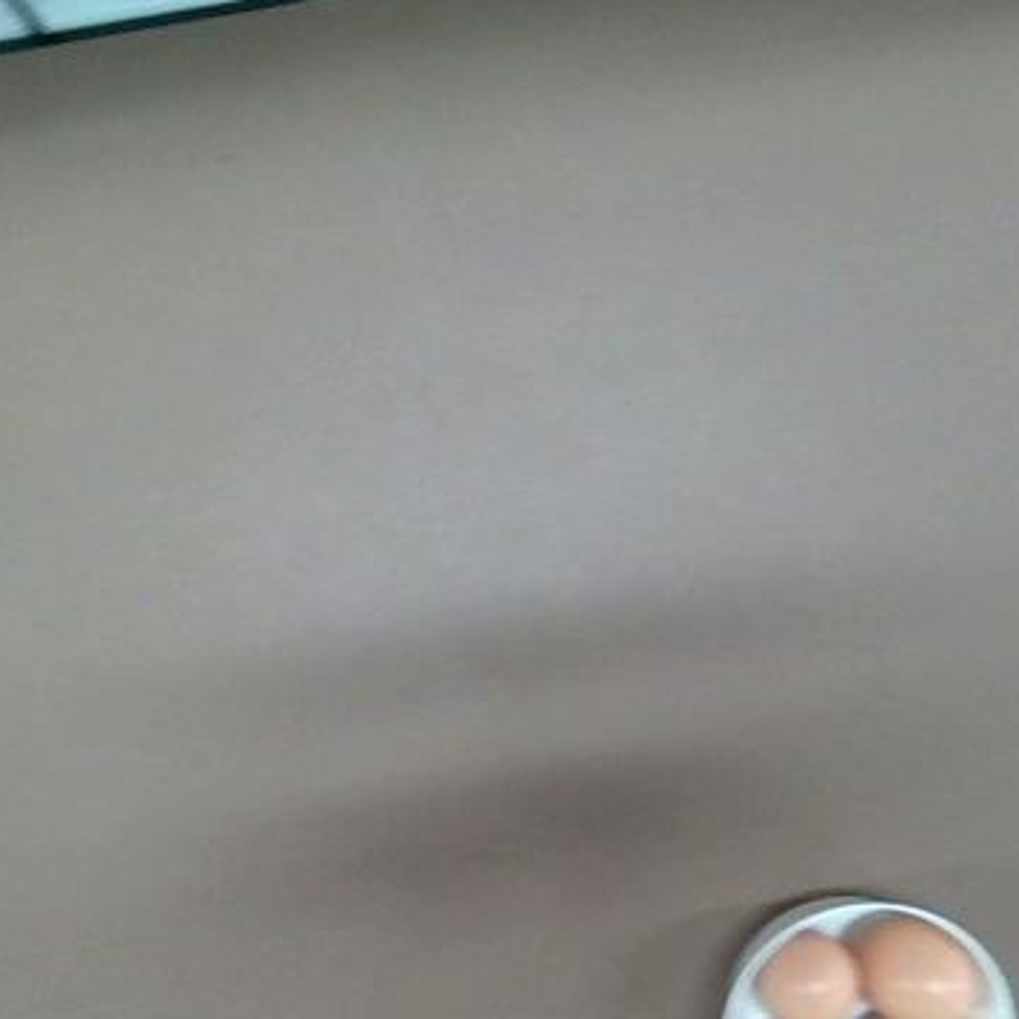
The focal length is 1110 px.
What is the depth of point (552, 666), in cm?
48.7
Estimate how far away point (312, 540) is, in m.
0.482
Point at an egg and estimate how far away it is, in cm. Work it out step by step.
Location: (809, 991)
Edge pixels: (776, 950), (842, 1017)
Apparent span = sqrt((842 - 776)^2 + (1017 - 950)^2) = 94 px
Physical span ≈ 3.8 cm
Depth = focal length * physical span / apparent span = 1110 * 3.8 / 94 = 44.9 cm
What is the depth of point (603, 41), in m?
0.461
